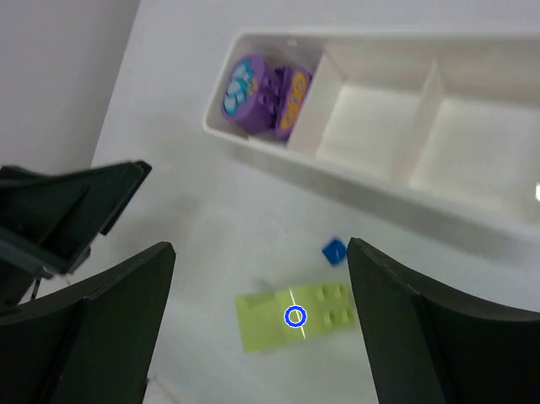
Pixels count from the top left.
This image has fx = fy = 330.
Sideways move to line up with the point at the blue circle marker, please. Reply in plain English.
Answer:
For the point at the blue circle marker: 0.8 in right.
